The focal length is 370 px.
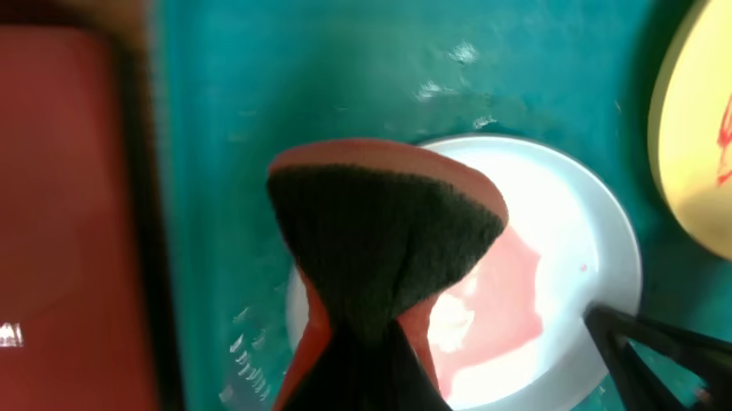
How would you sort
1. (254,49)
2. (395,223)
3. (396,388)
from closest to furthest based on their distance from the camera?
(396,388) → (395,223) → (254,49)

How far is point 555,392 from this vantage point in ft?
0.78

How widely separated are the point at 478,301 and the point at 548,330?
5.1 centimetres

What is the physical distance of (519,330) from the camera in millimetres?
227

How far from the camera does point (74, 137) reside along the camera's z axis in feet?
0.61

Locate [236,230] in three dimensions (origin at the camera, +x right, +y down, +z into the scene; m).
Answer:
(-0.073, 0.013, 0.205)

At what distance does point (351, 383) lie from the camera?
0.215ft

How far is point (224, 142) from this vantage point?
0.19m

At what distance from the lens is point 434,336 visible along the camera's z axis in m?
0.22

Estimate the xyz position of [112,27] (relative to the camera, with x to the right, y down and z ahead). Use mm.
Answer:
(-121, -85, 175)

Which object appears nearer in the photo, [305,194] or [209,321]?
[305,194]

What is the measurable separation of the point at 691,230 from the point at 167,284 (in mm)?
296

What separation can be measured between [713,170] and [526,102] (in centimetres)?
10.9

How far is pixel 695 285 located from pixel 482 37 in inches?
7.80

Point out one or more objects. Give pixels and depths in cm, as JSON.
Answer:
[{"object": "red sponge", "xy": [383, 239], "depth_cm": 10.4}]

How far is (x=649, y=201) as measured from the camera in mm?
207

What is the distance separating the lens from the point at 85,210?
0.20 meters

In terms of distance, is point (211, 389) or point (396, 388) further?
point (211, 389)
